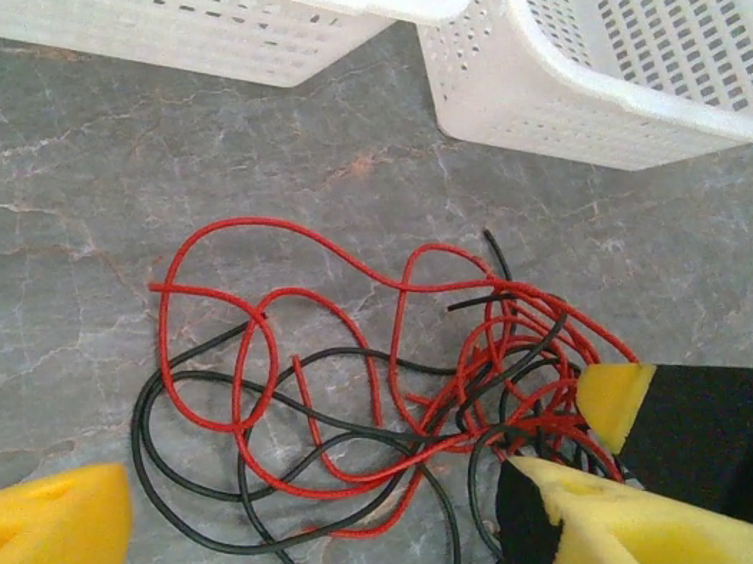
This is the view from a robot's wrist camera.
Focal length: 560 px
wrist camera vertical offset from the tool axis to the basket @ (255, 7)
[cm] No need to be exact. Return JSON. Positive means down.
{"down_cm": -7}
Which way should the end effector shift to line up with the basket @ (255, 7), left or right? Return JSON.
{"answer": "left"}
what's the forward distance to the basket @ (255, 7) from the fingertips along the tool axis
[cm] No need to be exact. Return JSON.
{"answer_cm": 18}
